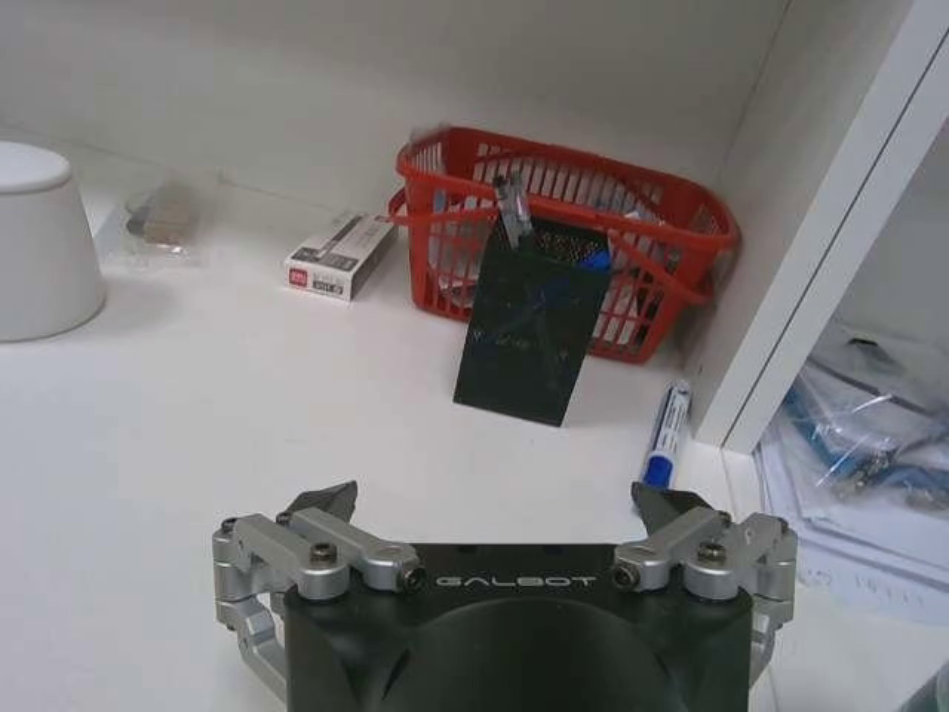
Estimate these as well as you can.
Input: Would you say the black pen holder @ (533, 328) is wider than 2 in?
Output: Yes
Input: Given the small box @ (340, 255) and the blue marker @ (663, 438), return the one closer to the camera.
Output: blue marker
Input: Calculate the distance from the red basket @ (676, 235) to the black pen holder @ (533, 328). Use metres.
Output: 0.122
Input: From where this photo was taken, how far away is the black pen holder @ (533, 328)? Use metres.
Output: 0.335
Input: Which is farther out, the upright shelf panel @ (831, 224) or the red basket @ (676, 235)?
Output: red basket
